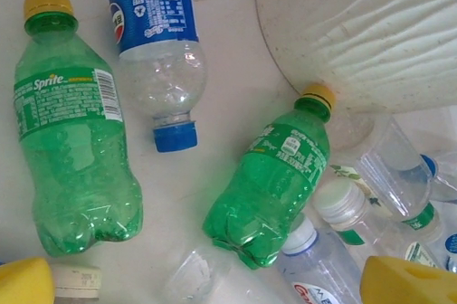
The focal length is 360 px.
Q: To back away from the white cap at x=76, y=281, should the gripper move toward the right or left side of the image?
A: right
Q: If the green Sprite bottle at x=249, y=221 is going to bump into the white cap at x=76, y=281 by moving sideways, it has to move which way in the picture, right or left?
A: left
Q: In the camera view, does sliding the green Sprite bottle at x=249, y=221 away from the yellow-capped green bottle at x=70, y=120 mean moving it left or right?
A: right
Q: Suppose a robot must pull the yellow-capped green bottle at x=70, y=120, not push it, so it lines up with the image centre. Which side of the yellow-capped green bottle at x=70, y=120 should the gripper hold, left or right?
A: right
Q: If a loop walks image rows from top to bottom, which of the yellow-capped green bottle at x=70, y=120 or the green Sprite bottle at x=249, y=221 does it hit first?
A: the yellow-capped green bottle
